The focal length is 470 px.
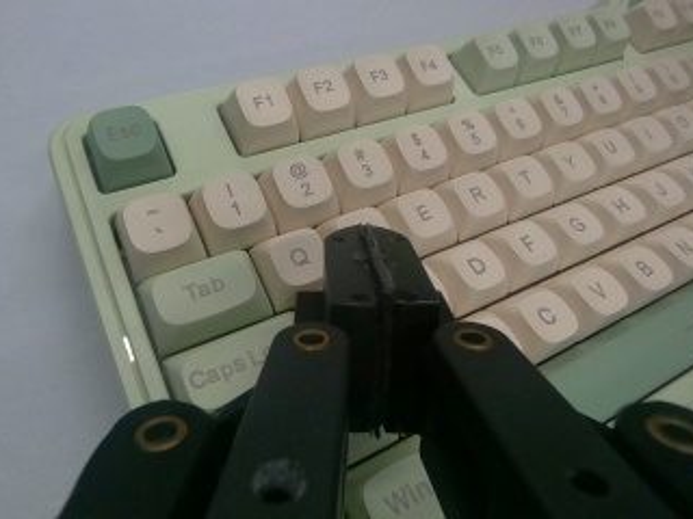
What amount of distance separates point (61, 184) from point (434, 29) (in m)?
0.19

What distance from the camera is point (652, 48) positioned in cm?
19.4

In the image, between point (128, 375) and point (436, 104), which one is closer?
point (128, 375)

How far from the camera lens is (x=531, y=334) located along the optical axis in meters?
0.12

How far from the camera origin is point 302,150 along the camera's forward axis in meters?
0.13

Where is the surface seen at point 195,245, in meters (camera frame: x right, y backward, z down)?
(-0.035, -0.108, -0.003)

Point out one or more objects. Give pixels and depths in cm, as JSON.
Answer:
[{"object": "keyboard", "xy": [525, 204], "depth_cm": 13.8}]

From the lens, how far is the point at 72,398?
0.11 meters

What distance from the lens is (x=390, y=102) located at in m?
0.14

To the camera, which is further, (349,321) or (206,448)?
(349,321)

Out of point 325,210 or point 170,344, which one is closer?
point 170,344

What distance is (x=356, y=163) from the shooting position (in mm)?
126

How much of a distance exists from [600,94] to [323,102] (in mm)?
98

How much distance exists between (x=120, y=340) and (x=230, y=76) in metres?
0.12

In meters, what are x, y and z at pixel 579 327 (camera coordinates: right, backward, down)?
(0.058, -0.121, 0.017)

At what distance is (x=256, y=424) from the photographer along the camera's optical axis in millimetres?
55

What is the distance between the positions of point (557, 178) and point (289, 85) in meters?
0.08

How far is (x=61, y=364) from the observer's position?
0.12 metres
